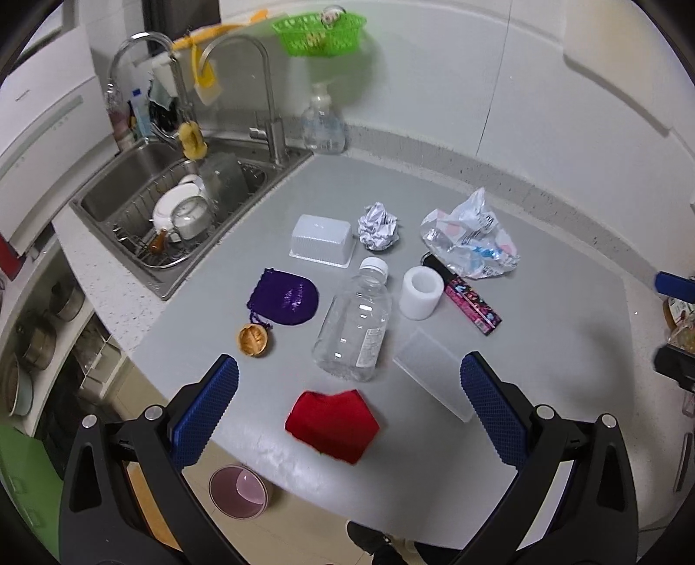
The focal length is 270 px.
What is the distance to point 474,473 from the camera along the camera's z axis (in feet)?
0.625

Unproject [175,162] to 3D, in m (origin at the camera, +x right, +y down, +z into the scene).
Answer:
(-0.436, -0.302, 0.531)

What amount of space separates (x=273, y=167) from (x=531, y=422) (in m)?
0.543

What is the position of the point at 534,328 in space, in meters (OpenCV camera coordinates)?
(0.247, 0.062, 0.280)

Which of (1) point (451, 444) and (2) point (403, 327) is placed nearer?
(1) point (451, 444)

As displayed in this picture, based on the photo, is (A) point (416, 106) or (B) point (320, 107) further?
(B) point (320, 107)

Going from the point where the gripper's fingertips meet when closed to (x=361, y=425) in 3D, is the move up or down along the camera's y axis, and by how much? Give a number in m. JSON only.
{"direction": "down", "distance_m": 0.085}

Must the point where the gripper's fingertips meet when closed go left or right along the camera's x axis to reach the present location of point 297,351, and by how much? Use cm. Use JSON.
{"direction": "left", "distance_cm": 5.0}

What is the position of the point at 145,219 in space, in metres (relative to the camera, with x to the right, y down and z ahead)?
(-0.484, -0.148, 0.499)

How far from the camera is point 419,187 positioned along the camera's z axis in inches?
17.13

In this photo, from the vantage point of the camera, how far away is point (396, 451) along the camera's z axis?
0.692 ft

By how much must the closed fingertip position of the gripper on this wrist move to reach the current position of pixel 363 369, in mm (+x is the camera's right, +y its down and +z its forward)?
(18, 52, 121)

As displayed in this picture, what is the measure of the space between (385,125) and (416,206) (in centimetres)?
18.5

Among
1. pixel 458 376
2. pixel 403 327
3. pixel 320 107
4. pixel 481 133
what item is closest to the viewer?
pixel 458 376

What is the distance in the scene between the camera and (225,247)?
0.353 metres

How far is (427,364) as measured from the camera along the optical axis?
10.27 inches

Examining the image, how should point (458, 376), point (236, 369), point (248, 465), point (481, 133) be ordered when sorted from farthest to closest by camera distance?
point (481, 133) → point (458, 376) → point (248, 465) → point (236, 369)

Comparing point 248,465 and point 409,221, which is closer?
point 248,465

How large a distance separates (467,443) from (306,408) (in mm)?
165

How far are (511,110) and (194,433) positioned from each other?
1.699 ft

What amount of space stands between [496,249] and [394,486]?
0.287m

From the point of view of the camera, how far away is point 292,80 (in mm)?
436

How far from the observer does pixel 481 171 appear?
0.414 m

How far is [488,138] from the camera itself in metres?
0.370

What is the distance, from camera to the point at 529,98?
271 mm

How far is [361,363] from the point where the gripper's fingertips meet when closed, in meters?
0.136

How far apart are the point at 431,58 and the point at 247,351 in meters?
0.500
